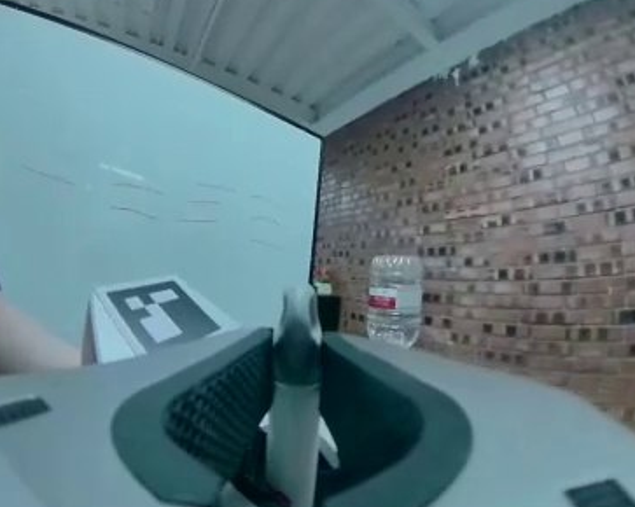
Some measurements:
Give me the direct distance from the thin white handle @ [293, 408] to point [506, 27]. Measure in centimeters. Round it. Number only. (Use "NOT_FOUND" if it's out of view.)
185
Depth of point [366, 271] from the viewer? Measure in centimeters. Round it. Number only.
174
